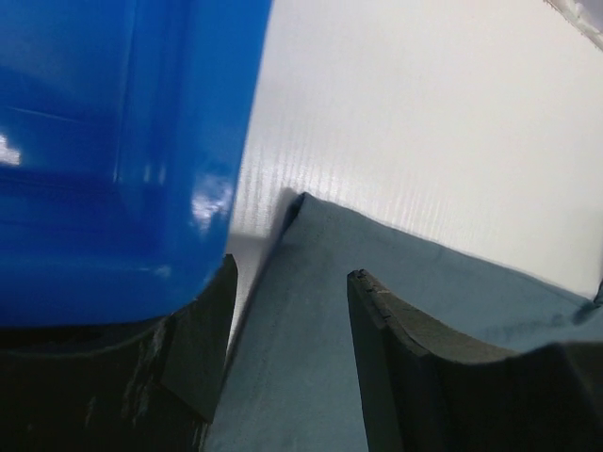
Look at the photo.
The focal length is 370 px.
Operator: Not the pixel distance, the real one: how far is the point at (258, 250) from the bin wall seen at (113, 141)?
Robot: 6.8 cm
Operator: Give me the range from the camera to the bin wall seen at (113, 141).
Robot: 12.1 cm
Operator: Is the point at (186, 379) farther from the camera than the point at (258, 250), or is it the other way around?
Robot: the point at (258, 250)
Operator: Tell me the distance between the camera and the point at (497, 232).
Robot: 24.5 cm
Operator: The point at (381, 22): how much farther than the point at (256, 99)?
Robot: 2.2 cm
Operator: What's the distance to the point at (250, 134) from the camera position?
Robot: 14.6 cm
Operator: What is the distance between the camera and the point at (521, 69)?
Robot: 22.4 cm
